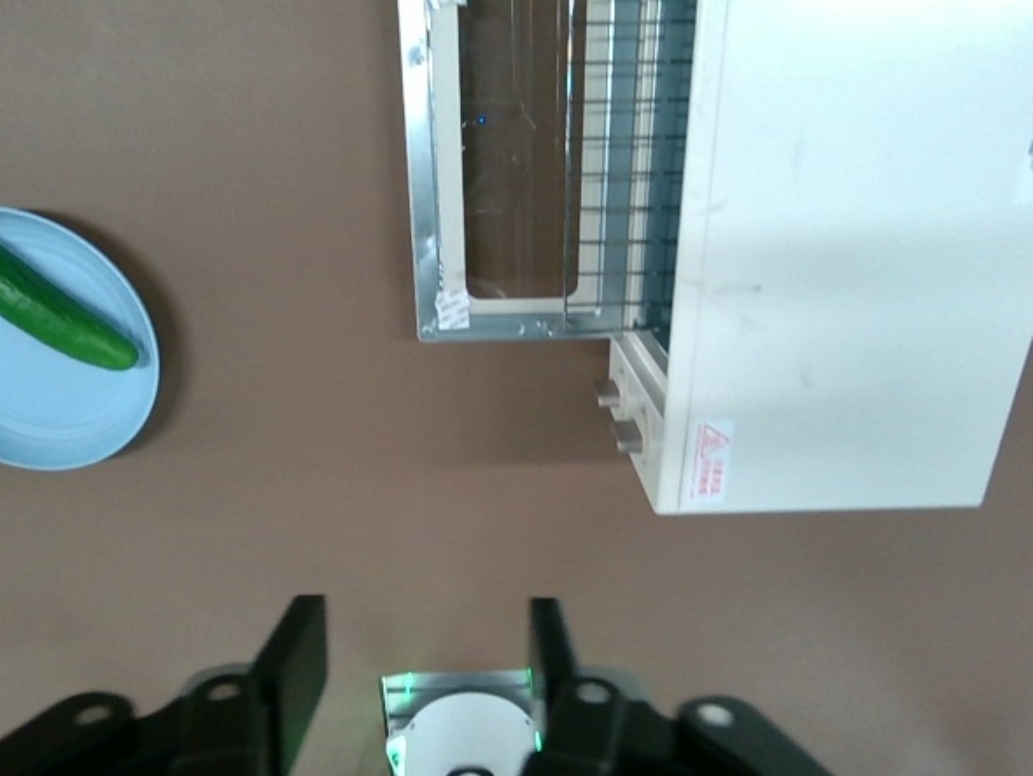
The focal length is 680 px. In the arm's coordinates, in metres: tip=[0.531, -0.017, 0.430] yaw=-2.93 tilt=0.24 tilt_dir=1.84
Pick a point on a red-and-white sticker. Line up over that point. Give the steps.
Red-and-white sticker: pixel (715, 431)
Where the gripper would land: (460, 272)
Offset right in the image ≈ 0.147 m
Offset up in the image ≈ -0.062 m
Image right, in the arm's axes = (cos(yaw), sin(yaw)) = (cos(-2.93), sin(-2.93)) = (-0.978, -0.210)
Image up, in the arm's axes = (-sin(yaw), cos(yaw)) = (0.210, -0.978)
Move = offset right × image right + offset up × image up = 0.147 × (-0.978, -0.210) + (-0.062) × (0.210, -0.978) = (-0.157, 0.030) m
Target = tip + move = (0.531, -0.017) + (-0.157, 0.030) = (0.374, 0.013) m
Distance to move = √((-0.157)² + 0.030²) = 0.160 m
Lined up before the move (within 0.02 m)? 0.160 ≥ 0.02, so no
